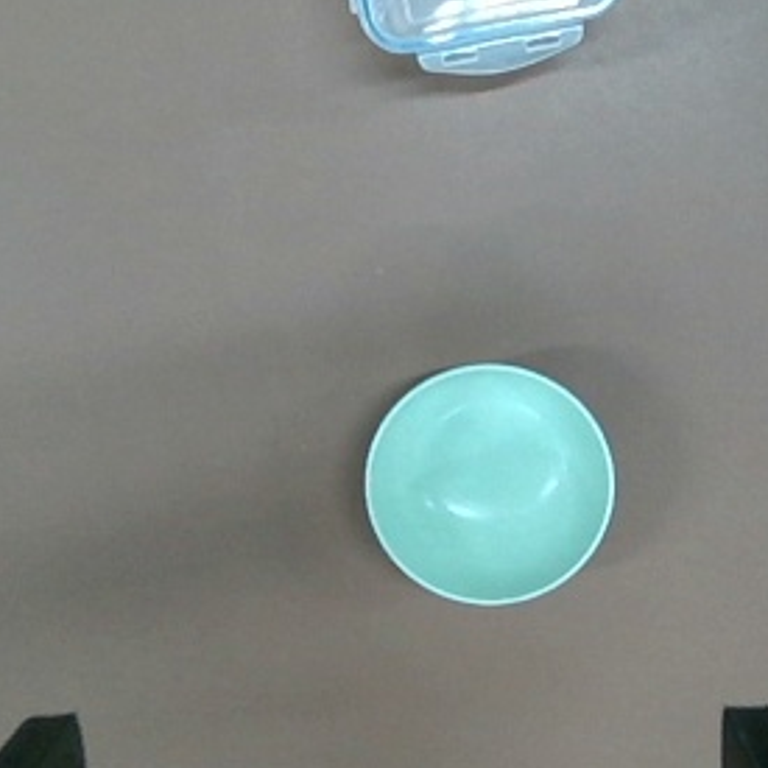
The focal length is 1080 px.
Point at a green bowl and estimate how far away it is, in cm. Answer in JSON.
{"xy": [490, 484], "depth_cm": 62.2}
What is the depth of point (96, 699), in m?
0.659
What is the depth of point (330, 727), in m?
0.658
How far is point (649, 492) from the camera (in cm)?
63.0
